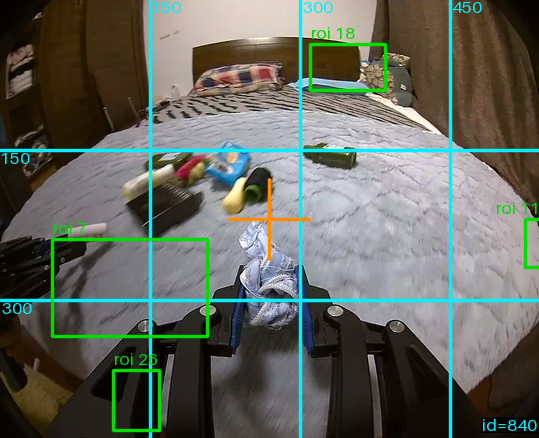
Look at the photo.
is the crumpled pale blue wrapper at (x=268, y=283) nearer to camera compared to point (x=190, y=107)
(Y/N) Y
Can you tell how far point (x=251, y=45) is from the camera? 50.5 inches
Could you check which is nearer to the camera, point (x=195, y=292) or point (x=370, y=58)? point (x=195, y=292)
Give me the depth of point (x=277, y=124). 18.9 inches
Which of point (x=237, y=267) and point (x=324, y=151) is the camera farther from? point (x=324, y=151)
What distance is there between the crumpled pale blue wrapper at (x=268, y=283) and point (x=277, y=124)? 18.5 inches
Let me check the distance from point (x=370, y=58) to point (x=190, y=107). 62.4 inches
